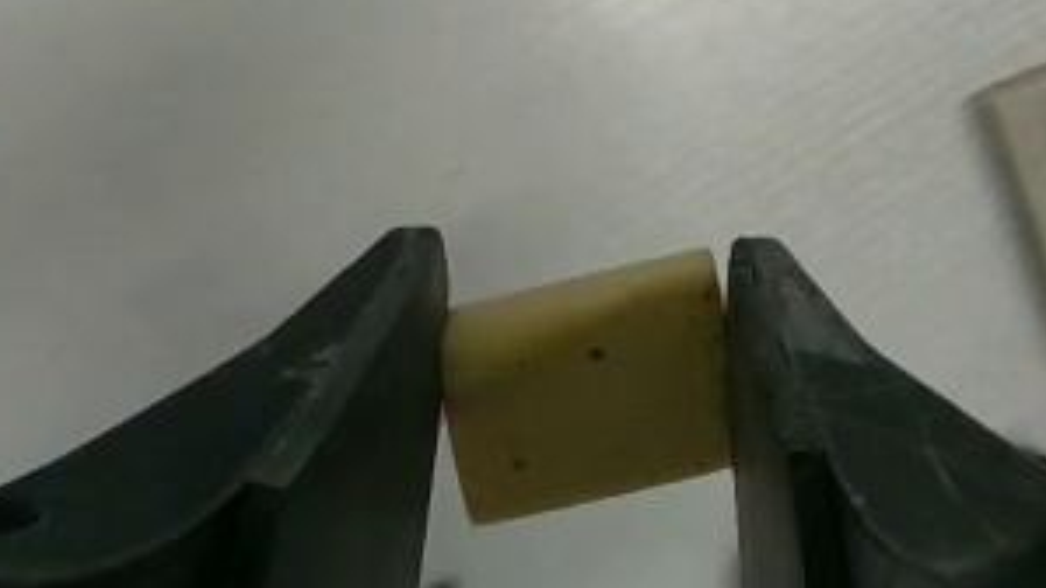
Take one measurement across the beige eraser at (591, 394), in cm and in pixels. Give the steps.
Actual size ≈ 2.4 cm
Endpoints: (566, 280), (615, 495)
Apparent size = √((615 − 566)² + (495 − 280)²) = 221 px
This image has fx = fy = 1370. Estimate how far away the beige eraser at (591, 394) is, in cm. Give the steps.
Distance = focal length × actual size ÷ apparent size = 1370 × 2.4 ÷ 221 = 14.9 cm
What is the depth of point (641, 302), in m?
0.141
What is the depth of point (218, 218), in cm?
23.0
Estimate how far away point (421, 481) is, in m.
0.132
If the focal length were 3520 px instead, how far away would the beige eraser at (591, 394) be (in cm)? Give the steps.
Distance = focal length × actual size ÷ apparent size = 3520 × 2.4 ÷ 221 = 38.2 cm
